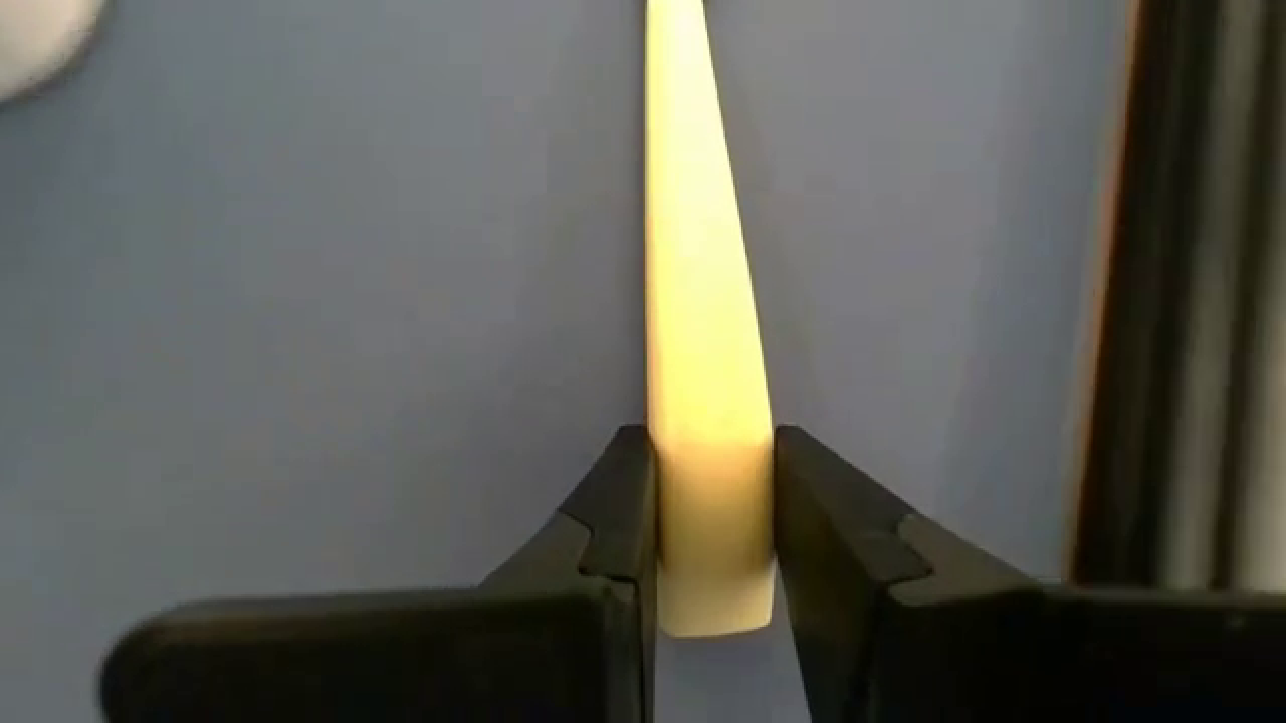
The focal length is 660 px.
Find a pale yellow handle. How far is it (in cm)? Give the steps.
Location: (708, 384)
Opposite edges: (648, 319), (754, 314)
Span in pixels = sqrt((754 - 648)^2 + (319 - 314)^2) = 106 px
True span: about 1.7 cm
Distance = focal length * true span / span in pixels = 660 * 1.7 / 106 = 10.6 cm
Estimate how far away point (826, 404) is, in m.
0.118
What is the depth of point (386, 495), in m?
0.104
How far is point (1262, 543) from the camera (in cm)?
11.0
